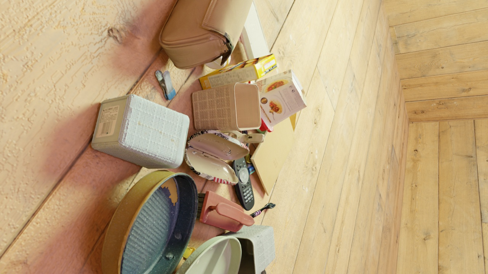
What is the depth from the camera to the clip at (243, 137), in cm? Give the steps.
Edges: (221, 132), (264, 136)
True size across the view: about 9.6 cm
Size in the image = sqrt((264 - 221)^2 + (136 - 132)^2) = 43 px
Focal length: about 350 px
Depth = focal length * true size / size in the image = 350 * 9.6 / 43 = 78.1 cm
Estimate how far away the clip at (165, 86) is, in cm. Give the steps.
Edges: (157, 70), (170, 100)
True size across the view: about 6.0 cm
Size in the image = sqrt((170 - 157)^2 + (100 - 70)^2) = 33 px
Depth = focal length * true size / size in the image = 350 * 6.0 / 33 = 63.6 cm
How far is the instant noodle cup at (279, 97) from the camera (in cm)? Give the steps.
Edges: (260, 108), (303, 92)
True size across the view: about 11.0 cm
Size in the image = sqrt((303 - 260)^2 + (108 - 92)^2) = 46 px
Depth = focal length * true size / size in the image = 350 * 11.0 / 46 = 83.7 cm
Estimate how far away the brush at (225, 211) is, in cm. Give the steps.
Edges: (201, 205), (254, 221)
True size across the view: about 11.5 cm
Size in the image = sqrt((254 - 201)^2 + (221 - 205)^2) = 55 px
Depth = focal length * true size / size in the image = 350 * 11.5 / 55 = 73.2 cm
